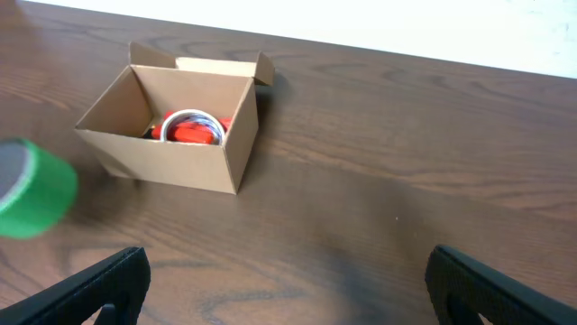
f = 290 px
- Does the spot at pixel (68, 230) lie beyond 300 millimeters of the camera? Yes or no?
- yes
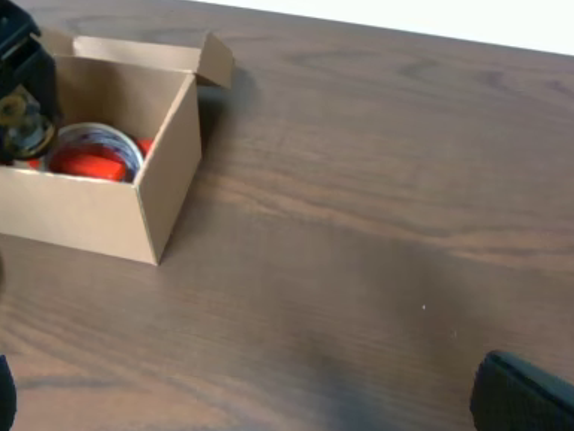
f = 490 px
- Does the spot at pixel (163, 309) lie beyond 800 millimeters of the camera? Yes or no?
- no
